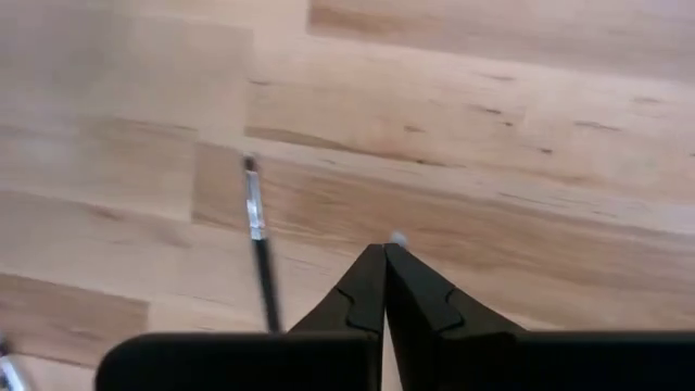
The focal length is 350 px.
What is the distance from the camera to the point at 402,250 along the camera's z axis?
98 millimetres

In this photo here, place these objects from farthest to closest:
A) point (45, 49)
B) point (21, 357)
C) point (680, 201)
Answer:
1. point (21, 357)
2. point (45, 49)
3. point (680, 201)

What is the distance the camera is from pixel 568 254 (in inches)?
5.95

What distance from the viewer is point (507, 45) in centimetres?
14.3

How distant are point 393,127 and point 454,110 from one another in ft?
0.087

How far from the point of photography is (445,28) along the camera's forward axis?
14.5 centimetres

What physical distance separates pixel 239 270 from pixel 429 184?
0.323ft

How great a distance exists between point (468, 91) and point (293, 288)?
118 mm

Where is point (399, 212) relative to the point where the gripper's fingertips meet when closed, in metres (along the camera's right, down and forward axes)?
(0.010, -0.011, 0.048)

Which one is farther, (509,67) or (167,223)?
(167,223)

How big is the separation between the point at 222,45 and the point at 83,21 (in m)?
0.068

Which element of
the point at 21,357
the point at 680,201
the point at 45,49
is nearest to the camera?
the point at 680,201

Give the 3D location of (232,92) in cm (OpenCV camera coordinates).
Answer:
(-5.4, -4.6, 15.8)

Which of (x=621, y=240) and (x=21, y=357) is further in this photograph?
(x=21, y=357)

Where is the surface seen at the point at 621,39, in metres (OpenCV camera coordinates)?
(0.107, -0.062, 0.138)

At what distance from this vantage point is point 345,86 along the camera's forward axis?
0.499ft

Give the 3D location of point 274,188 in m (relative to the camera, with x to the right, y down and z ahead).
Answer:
(-0.036, -0.003, 0.161)

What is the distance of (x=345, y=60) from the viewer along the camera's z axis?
151 mm

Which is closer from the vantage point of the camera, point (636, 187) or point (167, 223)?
point (636, 187)

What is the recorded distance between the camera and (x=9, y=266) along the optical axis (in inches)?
7.18

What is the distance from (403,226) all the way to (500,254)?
0.044m

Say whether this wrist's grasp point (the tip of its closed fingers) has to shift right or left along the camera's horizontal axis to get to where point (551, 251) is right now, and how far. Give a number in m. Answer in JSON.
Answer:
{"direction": "right", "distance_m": 0.076}

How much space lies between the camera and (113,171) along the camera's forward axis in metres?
0.169

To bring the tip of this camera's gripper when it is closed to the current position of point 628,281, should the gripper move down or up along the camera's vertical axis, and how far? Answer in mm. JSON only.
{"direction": "down", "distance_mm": 19}

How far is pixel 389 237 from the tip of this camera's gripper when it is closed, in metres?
0.050

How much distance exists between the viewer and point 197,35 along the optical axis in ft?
0.512

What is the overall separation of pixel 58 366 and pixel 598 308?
0.894 feet
